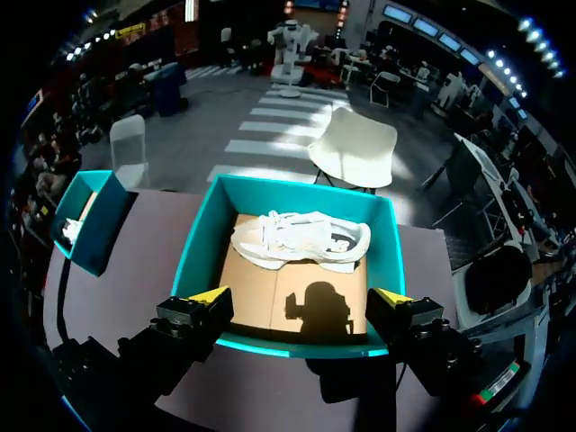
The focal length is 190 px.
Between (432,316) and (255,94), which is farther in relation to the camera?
(255,94)

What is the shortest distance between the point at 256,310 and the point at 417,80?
5.31 m

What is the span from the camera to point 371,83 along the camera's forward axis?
10.890 ft

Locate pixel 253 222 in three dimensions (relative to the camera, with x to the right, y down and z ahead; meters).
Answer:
(-0.098, 0.003, 0.384)

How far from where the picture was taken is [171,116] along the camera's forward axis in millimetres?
2183

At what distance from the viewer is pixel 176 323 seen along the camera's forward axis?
63 millimetres

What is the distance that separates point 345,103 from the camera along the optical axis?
279.1 cm

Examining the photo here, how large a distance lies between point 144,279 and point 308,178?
1.47 m

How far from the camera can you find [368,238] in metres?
0.35

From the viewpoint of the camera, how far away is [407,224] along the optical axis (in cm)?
148.8

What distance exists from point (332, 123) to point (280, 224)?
1143 mm

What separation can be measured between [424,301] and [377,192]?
1730 mm

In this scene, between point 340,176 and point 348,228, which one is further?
point 340,176

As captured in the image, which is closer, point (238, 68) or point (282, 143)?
point (282, 143)

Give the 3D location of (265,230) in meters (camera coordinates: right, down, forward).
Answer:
(-0.068, 0.018, 0.360)

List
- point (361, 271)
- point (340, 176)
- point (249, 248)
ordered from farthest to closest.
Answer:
1. point (340, 176)
2. point (361, 271)
3. point (249, 248)

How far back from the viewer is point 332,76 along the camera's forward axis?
3363 millimetres

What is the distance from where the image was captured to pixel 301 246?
1.135 ft

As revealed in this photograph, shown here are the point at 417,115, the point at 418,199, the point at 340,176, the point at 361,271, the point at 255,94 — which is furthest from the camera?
the point at 417,115

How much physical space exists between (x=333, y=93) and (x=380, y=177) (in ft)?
9.55

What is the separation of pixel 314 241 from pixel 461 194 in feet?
5.00

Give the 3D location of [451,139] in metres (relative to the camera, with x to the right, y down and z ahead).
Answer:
(3.337, -1.824, 2.915)

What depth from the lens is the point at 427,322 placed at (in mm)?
63
